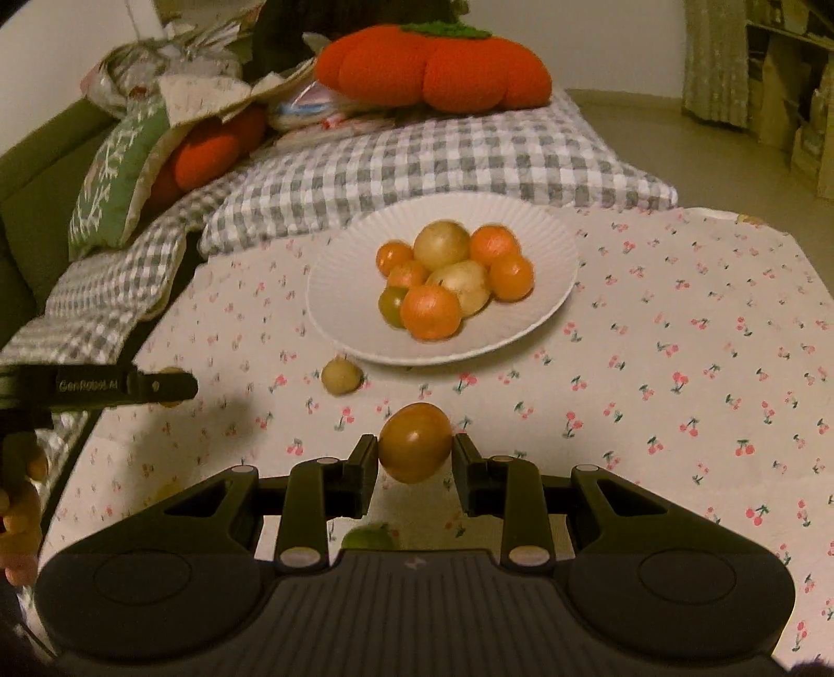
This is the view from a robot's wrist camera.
Query: Do you know how wide the orange-brown fruit is?
Result: 0.031 m
Query: the depth at the checked quilt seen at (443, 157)?
Result: 0.401 m
Query: what's the real distance the orange-brown fruit seen at (416, 451) to the checked quilt
Result: 0.372 m
Query: What's the distance from my viewpoint to the orange-brown fruit?
Result: 0.136 m
